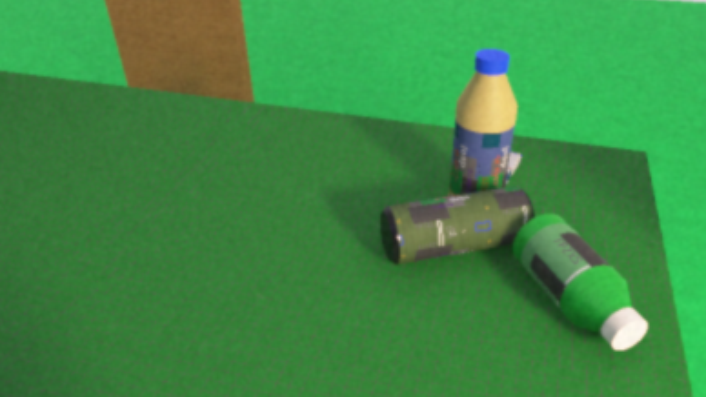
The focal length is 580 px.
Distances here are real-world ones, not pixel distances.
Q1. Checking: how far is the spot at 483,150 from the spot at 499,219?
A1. 7.3 cm

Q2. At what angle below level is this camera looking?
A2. 34 deg

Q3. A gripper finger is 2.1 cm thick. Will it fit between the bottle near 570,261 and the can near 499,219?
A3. no

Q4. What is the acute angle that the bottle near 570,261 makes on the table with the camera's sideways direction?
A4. 72 deg

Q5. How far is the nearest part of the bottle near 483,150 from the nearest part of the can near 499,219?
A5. 1.3 cm

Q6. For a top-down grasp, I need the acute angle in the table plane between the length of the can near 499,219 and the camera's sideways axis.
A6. 13 deg

